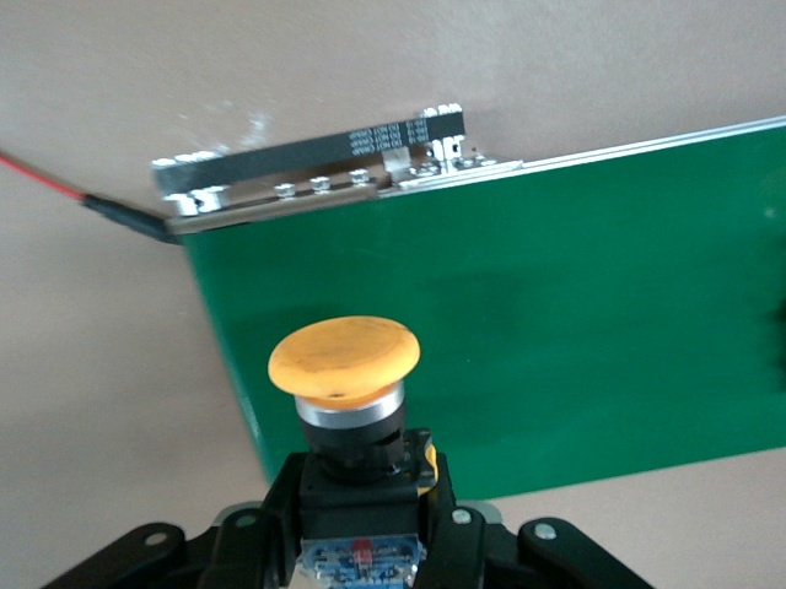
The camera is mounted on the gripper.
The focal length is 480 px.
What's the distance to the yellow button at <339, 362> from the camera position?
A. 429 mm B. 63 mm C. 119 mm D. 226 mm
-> C
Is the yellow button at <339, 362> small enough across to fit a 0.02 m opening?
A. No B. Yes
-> A
